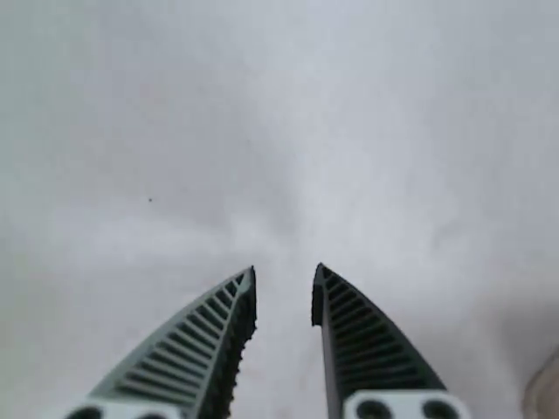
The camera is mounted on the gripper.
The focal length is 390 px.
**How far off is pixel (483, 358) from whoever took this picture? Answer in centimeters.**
Around 15.8 cm.

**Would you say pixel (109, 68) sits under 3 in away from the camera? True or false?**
False.

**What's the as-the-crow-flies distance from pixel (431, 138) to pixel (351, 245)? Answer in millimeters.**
Around 48 mm.

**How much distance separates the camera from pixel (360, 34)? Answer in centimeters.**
Around 13.2 cm.

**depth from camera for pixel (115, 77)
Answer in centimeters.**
Around 13.0 cm.

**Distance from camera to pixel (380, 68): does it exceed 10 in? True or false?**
False.

